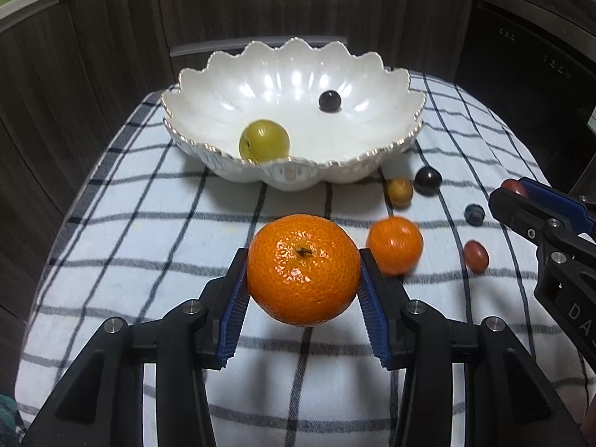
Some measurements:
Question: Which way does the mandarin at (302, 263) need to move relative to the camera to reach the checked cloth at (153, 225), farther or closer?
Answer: Farther

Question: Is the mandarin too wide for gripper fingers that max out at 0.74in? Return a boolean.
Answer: True

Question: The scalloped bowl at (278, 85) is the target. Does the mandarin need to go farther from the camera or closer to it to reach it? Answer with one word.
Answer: Farther

